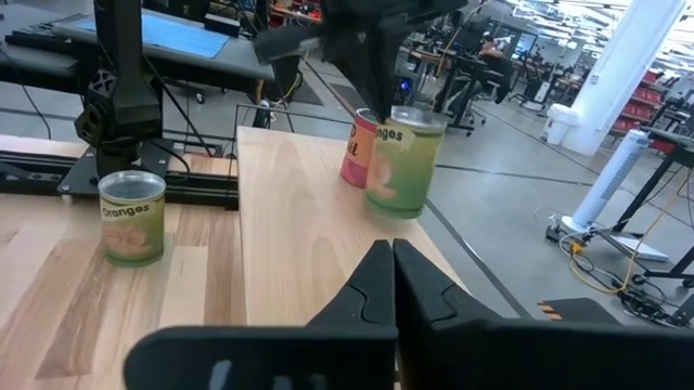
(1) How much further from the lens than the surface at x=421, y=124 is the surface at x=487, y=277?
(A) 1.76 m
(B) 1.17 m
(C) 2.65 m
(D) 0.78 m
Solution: A
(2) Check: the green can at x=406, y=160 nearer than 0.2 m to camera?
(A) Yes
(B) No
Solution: B
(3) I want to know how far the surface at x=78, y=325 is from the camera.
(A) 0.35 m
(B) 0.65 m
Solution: A
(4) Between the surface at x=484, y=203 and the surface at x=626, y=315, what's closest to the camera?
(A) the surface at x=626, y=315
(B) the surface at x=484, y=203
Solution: A
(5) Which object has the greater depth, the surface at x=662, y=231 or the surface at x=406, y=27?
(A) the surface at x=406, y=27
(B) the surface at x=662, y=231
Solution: B
